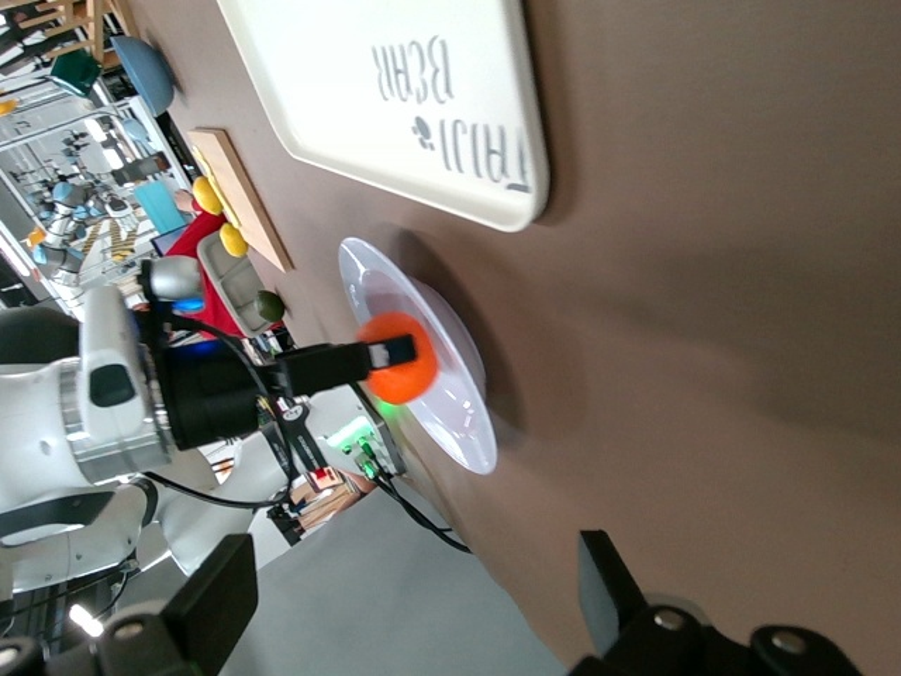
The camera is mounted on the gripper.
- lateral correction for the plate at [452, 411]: Right
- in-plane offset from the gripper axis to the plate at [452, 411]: Right by 1.2 cm, then down by 3.9 cm
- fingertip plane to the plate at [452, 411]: 31.1 cm
